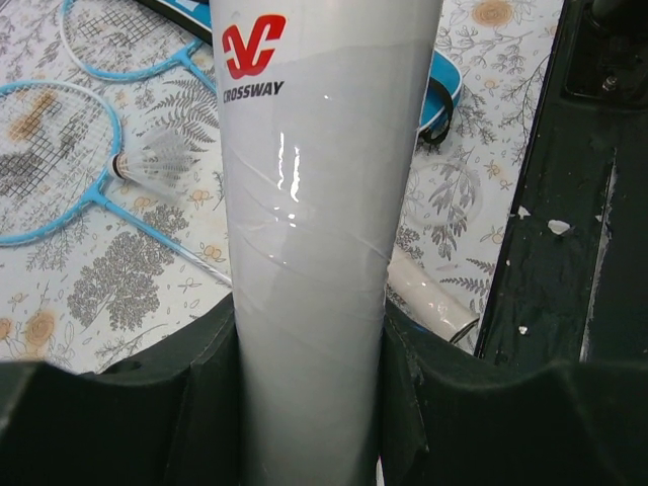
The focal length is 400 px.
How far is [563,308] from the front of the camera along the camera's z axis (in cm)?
29.0

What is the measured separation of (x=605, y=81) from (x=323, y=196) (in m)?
0.396

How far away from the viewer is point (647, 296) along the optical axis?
0.927ft

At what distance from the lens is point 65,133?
0.434m

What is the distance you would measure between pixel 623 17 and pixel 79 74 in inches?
22.53

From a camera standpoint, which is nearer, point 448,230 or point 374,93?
point 374,93

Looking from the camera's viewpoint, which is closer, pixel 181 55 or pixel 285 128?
pixel 285 128

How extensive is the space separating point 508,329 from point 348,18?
271 mm

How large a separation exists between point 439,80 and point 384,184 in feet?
1.020

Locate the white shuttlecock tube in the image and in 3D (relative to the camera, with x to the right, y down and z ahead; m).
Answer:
[314,192], at (0.000, -0.012, 0.087)

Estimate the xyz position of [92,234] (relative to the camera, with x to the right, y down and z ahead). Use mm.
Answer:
(-214, -12, 378)

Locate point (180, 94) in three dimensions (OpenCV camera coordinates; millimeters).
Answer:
(-148, -166, 431)

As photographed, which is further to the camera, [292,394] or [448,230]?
[448,230]

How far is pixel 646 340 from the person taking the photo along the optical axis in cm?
27.1

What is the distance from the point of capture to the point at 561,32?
38.5 cm

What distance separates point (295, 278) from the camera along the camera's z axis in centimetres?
9.1

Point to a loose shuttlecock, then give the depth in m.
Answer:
(152, 163), 0.400 m

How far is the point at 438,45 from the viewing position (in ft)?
1.321

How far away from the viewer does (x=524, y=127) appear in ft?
1.151
